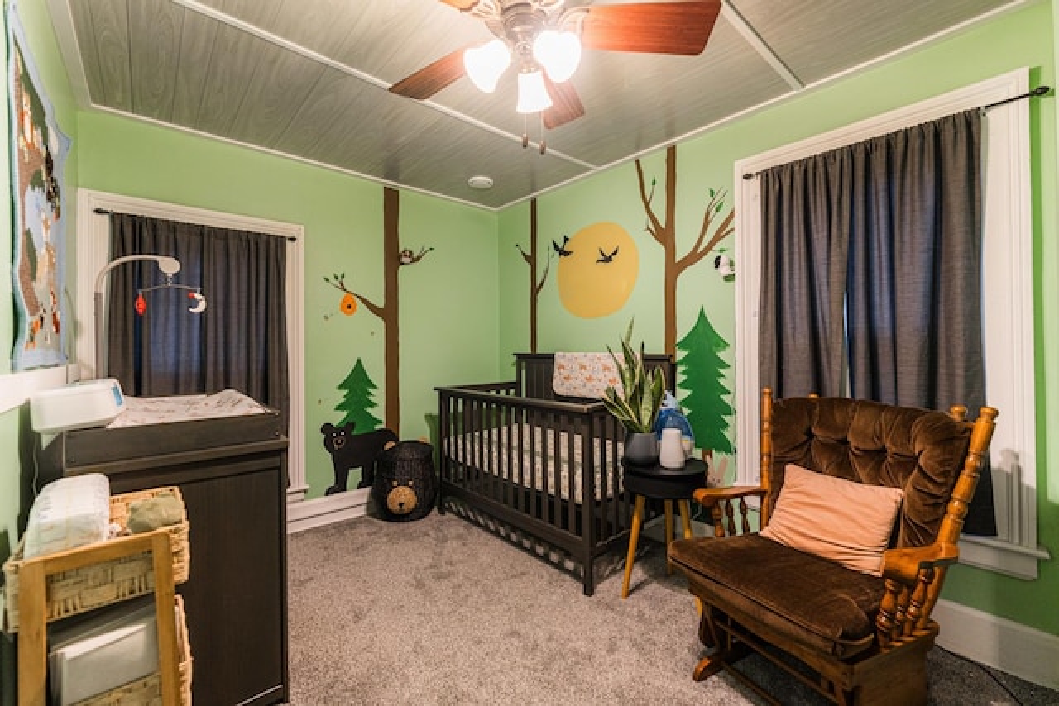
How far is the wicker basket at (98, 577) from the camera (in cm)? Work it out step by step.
Edge pixels: (4, 582), (189, 528)
Real size ~ 37.3 cm
Size in the image = sqrt((189 - 4)**2 + (582 - 528)**2) = 193 px
Focal length ~ 440 px
Depth = focal length * real size / size in the image = 440 * 37.3 / 193 = 85.0 cm
